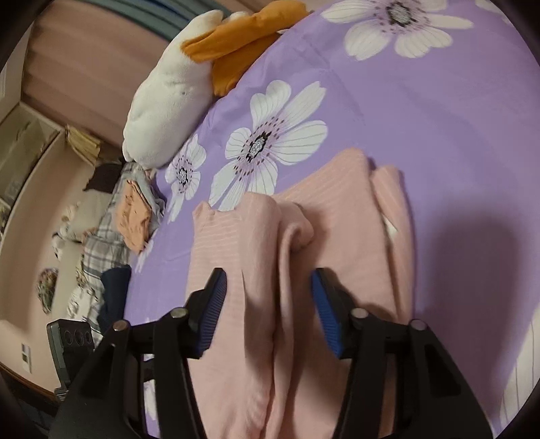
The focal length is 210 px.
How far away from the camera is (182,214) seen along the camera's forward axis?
42.7 cm

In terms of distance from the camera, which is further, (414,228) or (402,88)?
(402,88)

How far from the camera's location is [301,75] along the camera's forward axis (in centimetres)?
27.1

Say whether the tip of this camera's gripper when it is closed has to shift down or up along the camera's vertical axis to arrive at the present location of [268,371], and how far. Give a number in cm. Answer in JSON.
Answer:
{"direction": "down", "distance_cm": 5.7}

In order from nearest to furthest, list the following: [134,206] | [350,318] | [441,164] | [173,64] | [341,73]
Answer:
[350,318] < [441,164] < [341,73] < [173,64] < [134,206]

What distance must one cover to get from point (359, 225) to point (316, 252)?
0.112 feet

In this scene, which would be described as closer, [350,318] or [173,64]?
[350,318]

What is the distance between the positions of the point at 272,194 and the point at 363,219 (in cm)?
12.0

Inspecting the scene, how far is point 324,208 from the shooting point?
0.143 metres

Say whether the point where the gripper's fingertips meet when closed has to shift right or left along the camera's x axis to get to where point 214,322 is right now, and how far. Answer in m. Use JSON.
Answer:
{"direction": "left", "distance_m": 0.028}

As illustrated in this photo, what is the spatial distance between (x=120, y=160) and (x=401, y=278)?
181.6cm

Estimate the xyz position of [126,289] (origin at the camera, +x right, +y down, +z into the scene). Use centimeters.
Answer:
(-61.1, 29.0, 68.2)

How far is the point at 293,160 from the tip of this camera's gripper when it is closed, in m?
0.134

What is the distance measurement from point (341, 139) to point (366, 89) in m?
0.074

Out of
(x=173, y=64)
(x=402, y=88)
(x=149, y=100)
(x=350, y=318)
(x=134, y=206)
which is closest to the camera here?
(x=350, y=318)

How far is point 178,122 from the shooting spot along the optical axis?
0.406m

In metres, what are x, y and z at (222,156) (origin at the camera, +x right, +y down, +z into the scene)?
(-0.092, -0.122, 0.378)

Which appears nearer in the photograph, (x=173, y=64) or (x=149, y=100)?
(x=173, y=64)

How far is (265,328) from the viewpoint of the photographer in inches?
4.34

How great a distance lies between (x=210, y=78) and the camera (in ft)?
1.151

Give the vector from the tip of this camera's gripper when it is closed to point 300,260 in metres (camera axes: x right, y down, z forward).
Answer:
(0.019, -0.009, 0.010)

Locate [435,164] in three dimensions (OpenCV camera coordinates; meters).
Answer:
(0.110, -0.037, 0.102)

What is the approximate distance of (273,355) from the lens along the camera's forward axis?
0.109 metres

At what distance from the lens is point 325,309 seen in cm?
8.8

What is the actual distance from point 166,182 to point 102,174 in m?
1.235

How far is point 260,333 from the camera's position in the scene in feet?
0.358

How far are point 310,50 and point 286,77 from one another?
0.065 metres
